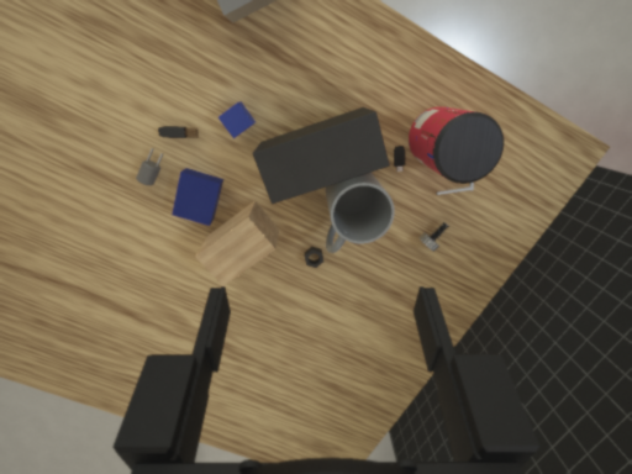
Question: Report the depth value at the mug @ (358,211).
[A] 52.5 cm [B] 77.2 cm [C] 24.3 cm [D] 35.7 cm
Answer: [A] 52.5 cm

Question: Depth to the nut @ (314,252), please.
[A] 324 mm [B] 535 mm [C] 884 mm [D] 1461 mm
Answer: [B] 535 mm

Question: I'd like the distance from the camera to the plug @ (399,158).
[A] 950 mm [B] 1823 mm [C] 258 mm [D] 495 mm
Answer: [D] 495 mm

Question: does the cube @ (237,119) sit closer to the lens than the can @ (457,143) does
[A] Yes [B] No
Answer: [B] No

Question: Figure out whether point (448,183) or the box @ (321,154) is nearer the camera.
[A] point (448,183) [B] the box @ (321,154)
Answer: [B] the box @ (321,154)

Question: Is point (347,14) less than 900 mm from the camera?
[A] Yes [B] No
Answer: [A] Yes

